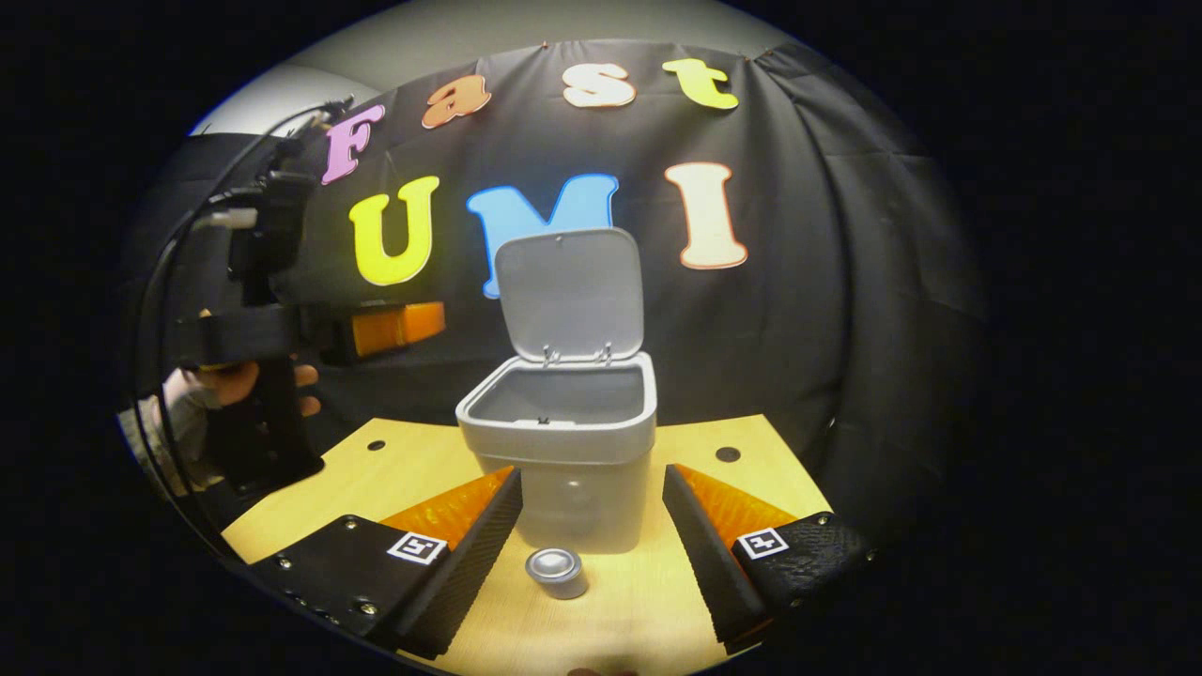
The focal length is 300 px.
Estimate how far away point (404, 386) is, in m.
0.72
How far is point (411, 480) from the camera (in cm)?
48.4
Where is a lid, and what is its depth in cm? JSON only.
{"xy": [569, 273], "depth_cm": 38.7}
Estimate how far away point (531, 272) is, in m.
0.39
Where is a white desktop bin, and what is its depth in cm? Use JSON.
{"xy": [515, 414], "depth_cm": 43.7}
